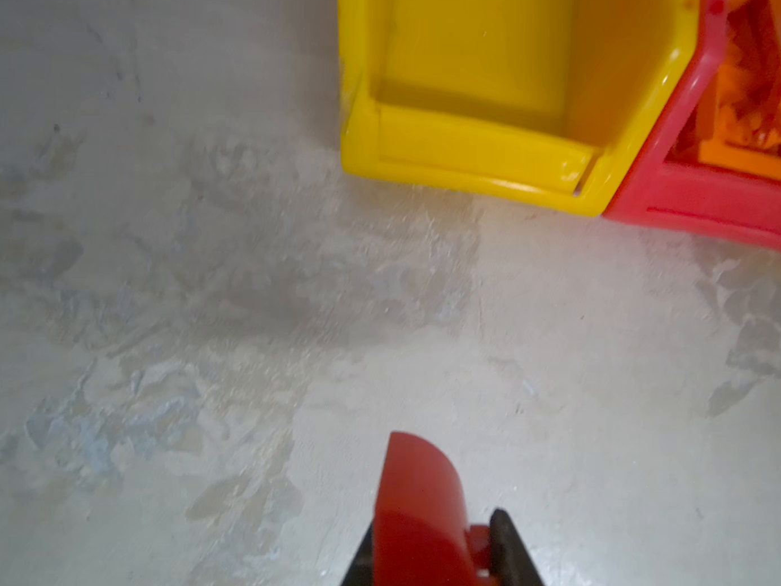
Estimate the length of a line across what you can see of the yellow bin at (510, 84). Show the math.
True size ≈ 12.0 cm
Edges: (341, 99), (667, 99)
Size in pixels = 667 − 341 = 326 px
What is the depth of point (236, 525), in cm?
17.2
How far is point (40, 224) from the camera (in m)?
0.167
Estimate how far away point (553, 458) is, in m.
0.196
